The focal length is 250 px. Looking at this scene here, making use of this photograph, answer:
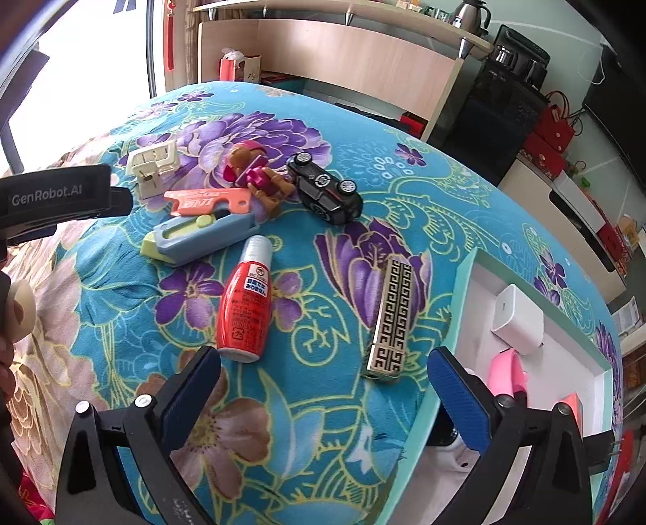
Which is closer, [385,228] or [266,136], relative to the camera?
[385,228]

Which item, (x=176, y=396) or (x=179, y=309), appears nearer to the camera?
(x=176, y=396)

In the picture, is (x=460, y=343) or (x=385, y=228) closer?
(x=460, y=343)

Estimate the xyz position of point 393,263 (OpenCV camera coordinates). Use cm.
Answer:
(4.8, -0.9, 16.0)

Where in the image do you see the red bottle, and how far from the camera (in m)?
(244, 300), 0.117 m

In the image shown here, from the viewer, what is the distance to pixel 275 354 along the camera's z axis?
12.7 centimetres

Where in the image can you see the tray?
[449, 342]

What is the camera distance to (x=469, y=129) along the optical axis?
0.823 meters

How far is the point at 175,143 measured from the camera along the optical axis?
172mm

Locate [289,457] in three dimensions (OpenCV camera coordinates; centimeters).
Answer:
(-1.6, 8.8, 9.8)

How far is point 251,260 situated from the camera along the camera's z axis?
0.136m

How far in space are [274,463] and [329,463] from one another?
28 millimetres

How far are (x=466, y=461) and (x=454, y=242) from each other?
179 millimetres

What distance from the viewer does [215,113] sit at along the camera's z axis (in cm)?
26.3

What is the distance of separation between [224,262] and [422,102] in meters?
1.336

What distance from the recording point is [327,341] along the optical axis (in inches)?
5.37

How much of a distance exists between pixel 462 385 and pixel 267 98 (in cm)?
42.1

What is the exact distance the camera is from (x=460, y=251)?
198 millimetres

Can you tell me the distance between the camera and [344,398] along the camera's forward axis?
0.394ft
